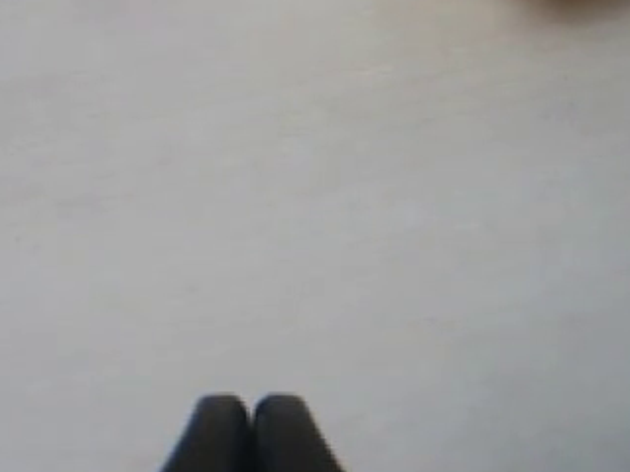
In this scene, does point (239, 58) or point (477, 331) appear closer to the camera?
point (477, 331)

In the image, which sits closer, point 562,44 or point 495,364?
point 495,364

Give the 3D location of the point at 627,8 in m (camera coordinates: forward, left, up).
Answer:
(0.280, -0.087, 0.064)

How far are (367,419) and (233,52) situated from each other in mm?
113

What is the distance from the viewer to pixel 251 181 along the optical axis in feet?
0.84

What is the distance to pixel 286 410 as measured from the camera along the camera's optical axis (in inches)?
4.35

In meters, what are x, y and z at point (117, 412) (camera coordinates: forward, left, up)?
(0.229, 0.047, -0.042)

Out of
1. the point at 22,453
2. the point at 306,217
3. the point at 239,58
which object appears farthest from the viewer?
the point at 239,58

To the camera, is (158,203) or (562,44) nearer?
(158,203)

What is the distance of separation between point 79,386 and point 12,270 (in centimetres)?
3.7

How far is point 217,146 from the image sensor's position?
262 mm

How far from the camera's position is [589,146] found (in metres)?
0.26

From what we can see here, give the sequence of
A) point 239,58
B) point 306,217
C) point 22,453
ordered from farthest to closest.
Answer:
point 239,58 > point 306,217 > point 22,453

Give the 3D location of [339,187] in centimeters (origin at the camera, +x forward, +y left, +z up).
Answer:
(25.6, -0.6, 1.3)

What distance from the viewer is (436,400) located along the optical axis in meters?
0.23

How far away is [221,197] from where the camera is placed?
255mm

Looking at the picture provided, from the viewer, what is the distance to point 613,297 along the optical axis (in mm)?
241

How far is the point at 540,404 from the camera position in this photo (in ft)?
0.75

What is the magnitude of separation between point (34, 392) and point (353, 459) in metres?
0.08

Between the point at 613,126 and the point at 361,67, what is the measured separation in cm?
6.9

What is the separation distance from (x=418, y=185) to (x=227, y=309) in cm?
6.0

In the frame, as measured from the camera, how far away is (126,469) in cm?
22.3

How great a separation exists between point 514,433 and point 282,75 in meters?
0.12
